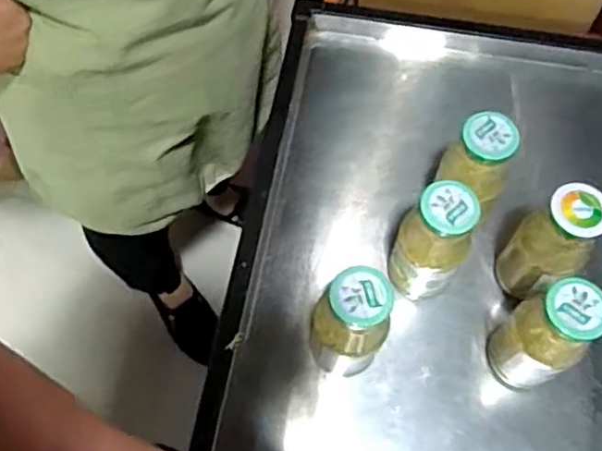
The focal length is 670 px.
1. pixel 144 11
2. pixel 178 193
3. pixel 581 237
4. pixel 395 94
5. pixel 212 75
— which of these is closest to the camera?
pixel 581 237

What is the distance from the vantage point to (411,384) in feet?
2.244

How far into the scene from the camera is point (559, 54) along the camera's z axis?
2.626 ft

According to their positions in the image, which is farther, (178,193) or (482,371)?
(178,193)

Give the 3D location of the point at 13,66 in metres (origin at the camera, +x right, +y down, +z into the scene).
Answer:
(-0.278, -0.154, 0.636)

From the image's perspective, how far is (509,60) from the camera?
80.2cm

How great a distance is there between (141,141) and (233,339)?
26.6 centimetres

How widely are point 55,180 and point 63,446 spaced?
1.798 ft

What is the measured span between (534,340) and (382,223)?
0.232 metres

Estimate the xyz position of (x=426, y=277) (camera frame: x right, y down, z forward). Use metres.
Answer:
(0.120, 0.049, 0.642)

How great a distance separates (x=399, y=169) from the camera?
2.530 ft

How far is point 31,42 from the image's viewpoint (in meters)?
0.638

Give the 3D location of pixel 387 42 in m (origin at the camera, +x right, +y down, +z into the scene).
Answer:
(0.109, -0.231, 0.828)

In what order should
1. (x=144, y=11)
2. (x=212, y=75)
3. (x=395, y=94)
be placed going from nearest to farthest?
(x=144, y=11) < (x=212, y=75) < (x=395, y=94)

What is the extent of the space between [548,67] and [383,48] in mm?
202

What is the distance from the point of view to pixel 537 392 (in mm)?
655

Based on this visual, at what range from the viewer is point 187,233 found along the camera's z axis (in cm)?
158.6

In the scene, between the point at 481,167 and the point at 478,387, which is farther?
the point at 478,387

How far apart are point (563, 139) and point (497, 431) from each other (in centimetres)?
34.2

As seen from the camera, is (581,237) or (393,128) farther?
(393,128)

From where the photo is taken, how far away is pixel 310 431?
0.674 m

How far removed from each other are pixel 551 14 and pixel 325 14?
0.279m

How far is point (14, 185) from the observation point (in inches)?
64.61
